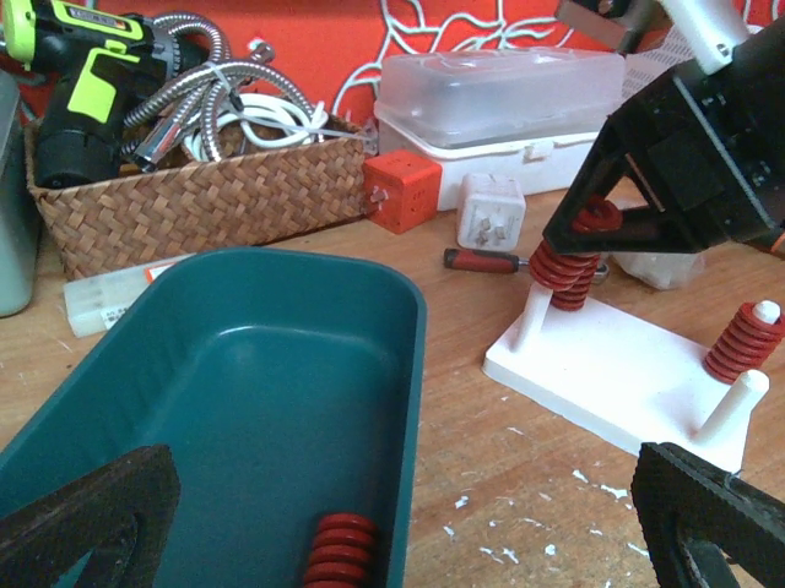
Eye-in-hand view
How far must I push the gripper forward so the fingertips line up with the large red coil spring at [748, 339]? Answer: 7.6 inches
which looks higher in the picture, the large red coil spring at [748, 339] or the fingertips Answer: the large red coil spring at [748, 339]
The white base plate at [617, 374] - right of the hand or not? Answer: yes
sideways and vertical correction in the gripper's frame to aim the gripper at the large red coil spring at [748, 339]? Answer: right 8.7 inches, then down 3.3 inches
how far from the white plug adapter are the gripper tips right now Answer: 14.5 inches
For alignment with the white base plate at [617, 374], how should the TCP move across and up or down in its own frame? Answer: right 5.7 inches, then down 4.5 inches
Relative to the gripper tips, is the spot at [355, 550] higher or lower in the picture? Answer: lower
